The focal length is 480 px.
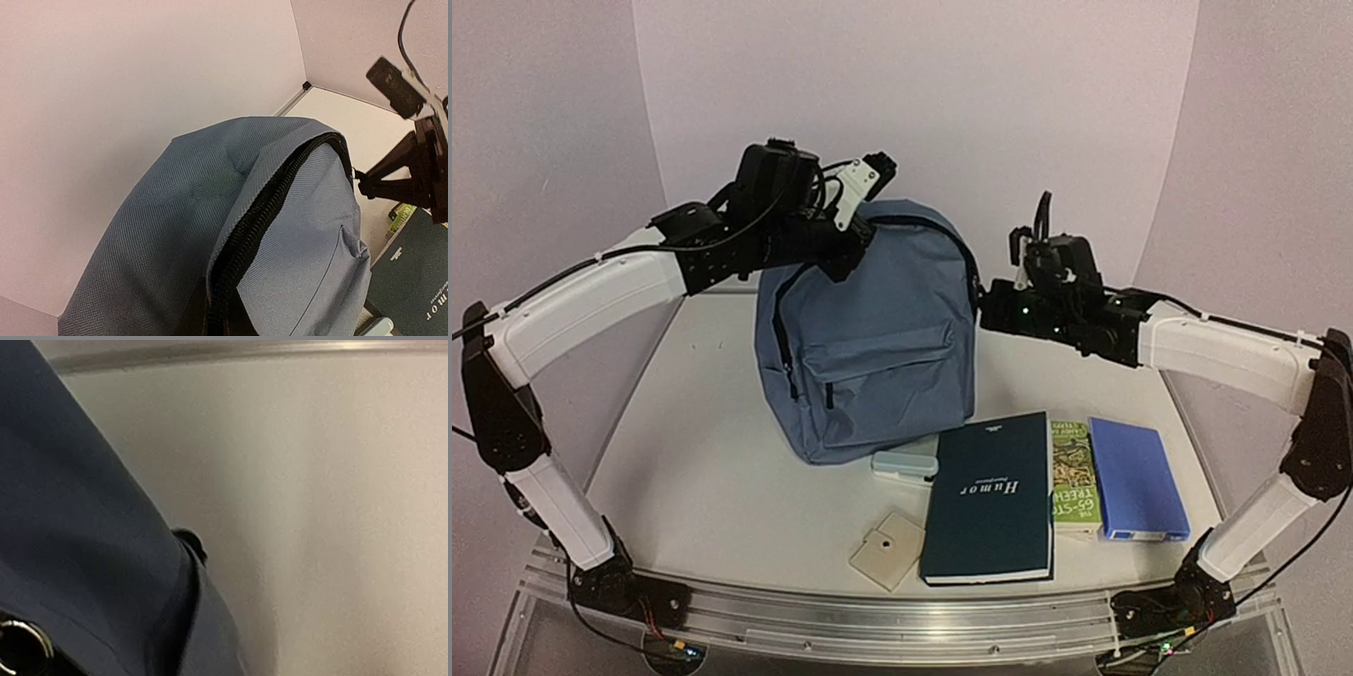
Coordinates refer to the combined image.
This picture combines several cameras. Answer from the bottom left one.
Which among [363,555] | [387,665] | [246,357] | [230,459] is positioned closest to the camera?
[387,665]

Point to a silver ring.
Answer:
(9, 640)

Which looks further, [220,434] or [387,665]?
[220,434]

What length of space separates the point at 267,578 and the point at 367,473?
0.123m

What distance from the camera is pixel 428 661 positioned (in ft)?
1.018

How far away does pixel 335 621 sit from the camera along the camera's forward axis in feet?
1.114

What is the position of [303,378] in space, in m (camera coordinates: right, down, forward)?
(0.082, -0.127, 0.462)

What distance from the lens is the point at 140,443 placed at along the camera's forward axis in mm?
461

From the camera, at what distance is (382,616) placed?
13.16 inches

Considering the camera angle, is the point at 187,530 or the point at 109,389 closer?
the point at 187,530

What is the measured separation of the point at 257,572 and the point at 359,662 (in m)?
0.105

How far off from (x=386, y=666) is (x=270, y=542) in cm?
13.4

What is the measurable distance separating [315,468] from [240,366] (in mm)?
150

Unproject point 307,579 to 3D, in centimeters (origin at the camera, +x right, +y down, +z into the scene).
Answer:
(6.5, 5.5, 36.0)

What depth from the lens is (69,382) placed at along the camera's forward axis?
0.534 metres

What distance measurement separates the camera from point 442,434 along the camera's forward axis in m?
0.396

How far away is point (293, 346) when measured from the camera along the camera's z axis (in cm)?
48.6

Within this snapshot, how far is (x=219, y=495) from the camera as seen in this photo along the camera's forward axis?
41.3 cm
